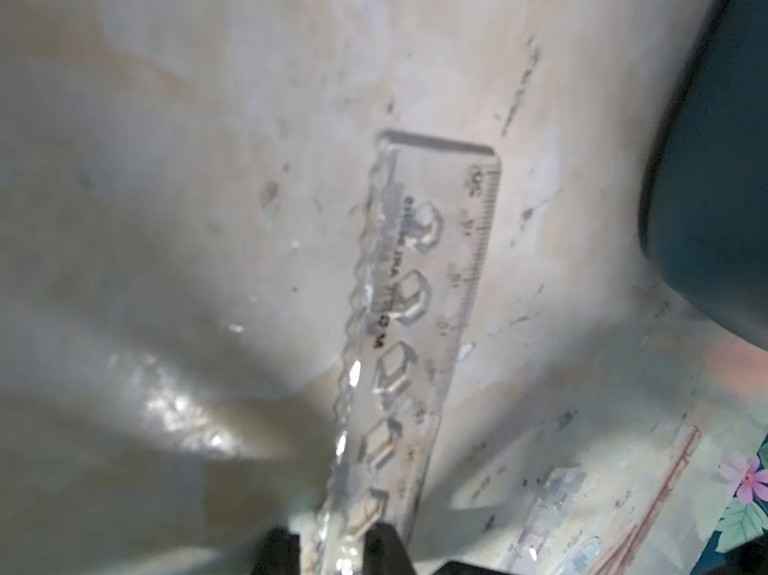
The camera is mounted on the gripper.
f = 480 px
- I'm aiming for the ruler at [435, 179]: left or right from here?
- right
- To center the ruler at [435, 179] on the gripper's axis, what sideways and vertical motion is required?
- 0.6 inches right, 2.5 inches up.
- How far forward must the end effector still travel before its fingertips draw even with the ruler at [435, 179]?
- 0.7 inches forward.
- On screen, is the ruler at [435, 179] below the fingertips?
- No.
